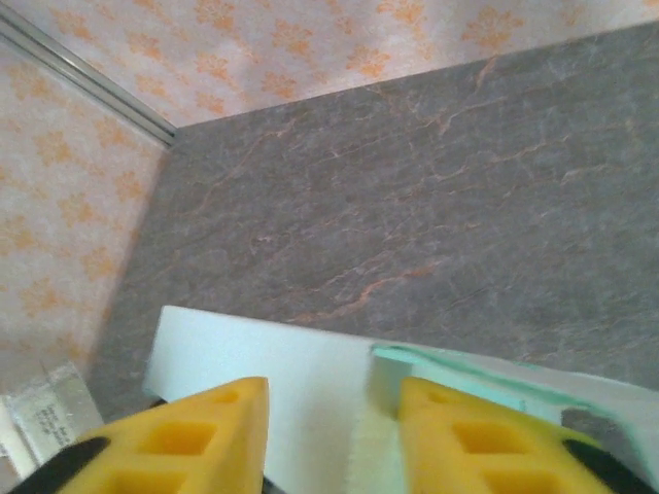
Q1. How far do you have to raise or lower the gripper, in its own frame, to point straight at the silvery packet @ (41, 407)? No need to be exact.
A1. Down 0.05 m.

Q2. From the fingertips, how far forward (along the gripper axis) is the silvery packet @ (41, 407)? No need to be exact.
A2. 0.04 m.

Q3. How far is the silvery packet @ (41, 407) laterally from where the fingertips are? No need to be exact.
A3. Left 0.11 m.

